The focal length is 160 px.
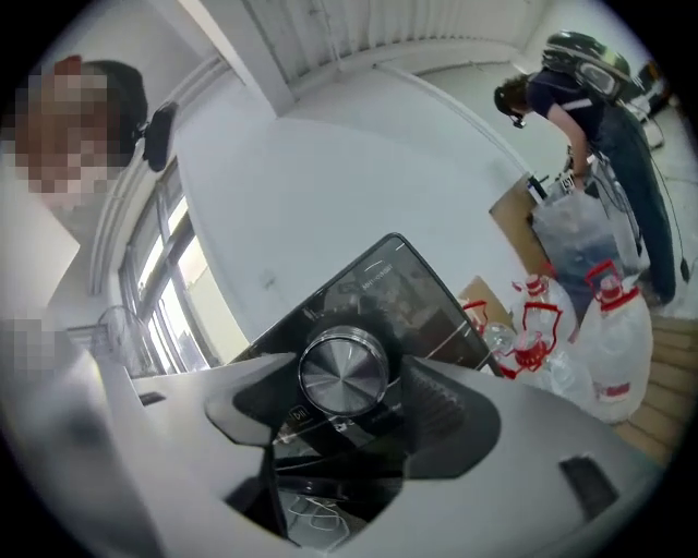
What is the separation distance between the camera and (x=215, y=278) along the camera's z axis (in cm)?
102.0

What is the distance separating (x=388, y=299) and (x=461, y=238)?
3.212 ft

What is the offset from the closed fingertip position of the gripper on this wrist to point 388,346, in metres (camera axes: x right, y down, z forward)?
(0.038, 0.002, 0.017)

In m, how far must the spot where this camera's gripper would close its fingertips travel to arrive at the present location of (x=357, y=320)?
0.034

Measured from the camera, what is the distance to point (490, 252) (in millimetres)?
813

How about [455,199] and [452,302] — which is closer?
[452,302]

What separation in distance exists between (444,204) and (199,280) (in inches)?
93.60

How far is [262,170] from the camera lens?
1.017m

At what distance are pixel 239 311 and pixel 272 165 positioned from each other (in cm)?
106.1

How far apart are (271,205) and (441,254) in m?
1.099

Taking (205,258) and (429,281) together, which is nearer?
(429,281)

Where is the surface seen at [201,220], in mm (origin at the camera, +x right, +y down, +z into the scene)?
(-1256, -479, 1086)

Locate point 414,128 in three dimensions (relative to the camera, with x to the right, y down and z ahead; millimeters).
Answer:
(465, -1062, 896)

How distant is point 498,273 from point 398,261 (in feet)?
3.583

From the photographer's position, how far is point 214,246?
1.047 metres

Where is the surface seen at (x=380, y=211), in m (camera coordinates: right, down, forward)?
(0.174, -0.373, 0.903)

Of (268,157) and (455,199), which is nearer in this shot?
(455,199)

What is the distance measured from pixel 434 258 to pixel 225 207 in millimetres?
1509

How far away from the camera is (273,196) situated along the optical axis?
0.992 metres

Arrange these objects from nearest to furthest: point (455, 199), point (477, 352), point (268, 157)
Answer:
1. point (477, 352)
2. point (455, 199)
3. point (268, 157)

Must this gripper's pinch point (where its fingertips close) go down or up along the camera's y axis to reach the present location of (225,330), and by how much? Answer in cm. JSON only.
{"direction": "down", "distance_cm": 48.7}

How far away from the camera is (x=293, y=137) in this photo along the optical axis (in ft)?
3.277

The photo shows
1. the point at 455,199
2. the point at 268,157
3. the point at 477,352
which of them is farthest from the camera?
the point at 268,157

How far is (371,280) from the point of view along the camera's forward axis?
127mm

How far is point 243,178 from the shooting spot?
1.038 m

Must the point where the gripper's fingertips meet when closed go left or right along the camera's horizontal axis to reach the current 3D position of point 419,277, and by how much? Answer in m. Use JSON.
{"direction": "right", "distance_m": 0.061}

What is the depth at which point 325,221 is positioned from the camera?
939mm
